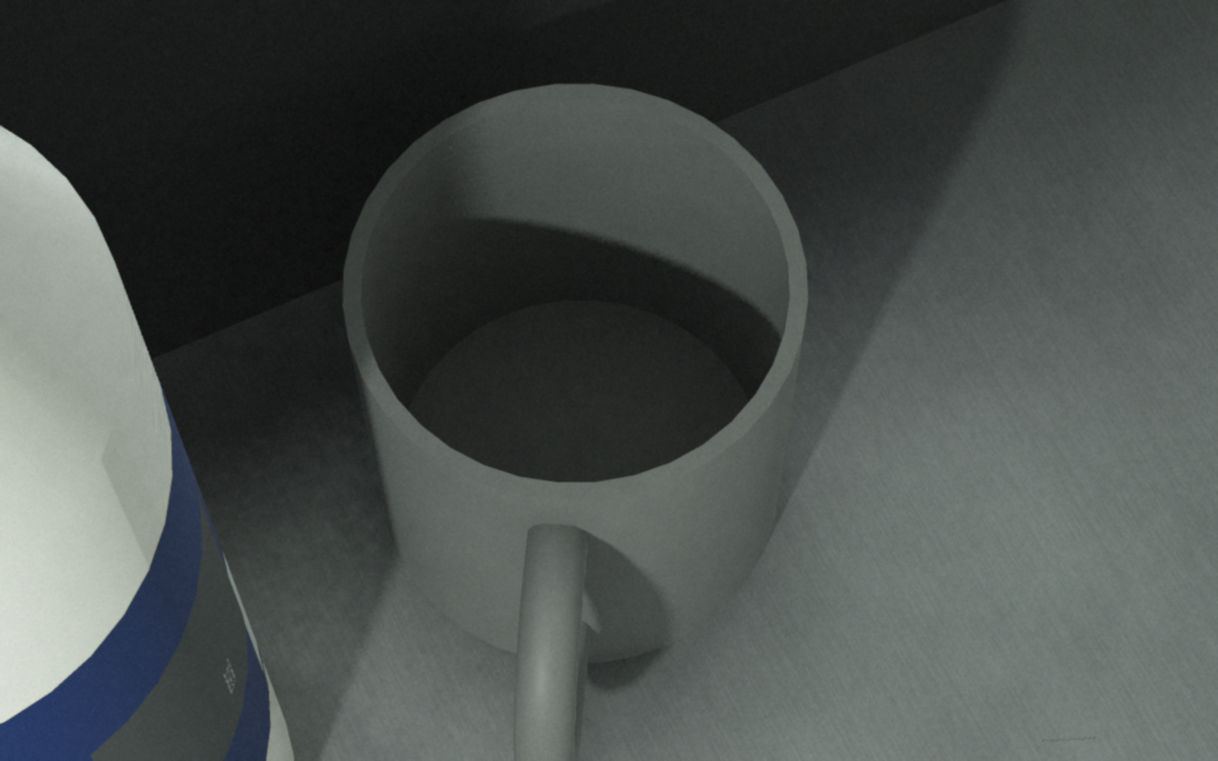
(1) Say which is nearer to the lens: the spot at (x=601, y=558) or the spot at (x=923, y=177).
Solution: the spot at (x=601, y=558)
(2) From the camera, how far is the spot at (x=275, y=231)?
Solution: 499 mm
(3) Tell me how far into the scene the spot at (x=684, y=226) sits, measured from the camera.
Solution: 480 mm
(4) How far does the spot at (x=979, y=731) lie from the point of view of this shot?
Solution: 488 mm
